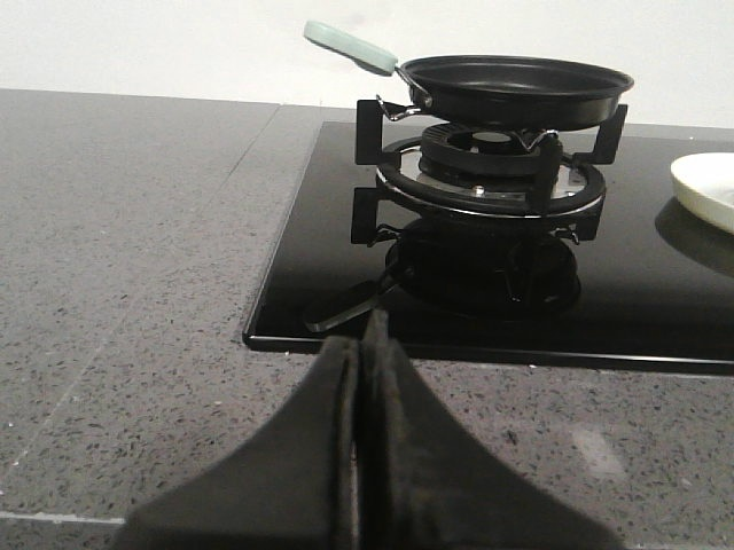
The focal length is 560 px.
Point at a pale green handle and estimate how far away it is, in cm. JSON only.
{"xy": [365, 54], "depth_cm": 35.7}
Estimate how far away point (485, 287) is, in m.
0.30
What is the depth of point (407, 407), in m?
0.09
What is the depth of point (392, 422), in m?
0.08
